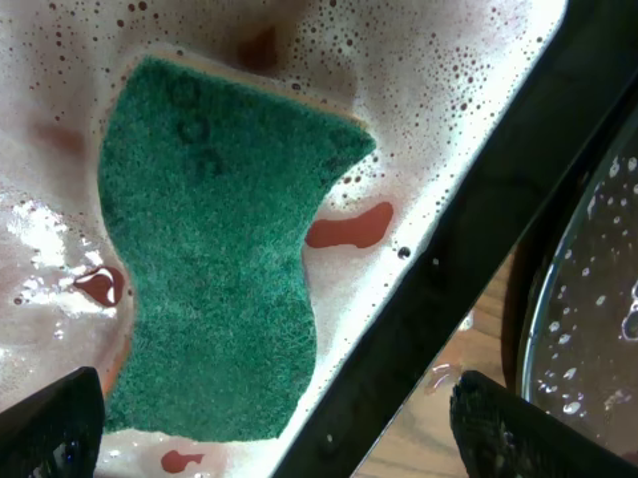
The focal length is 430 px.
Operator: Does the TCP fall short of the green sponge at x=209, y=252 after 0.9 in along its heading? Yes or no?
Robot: yes
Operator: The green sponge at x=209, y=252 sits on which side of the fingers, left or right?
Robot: left
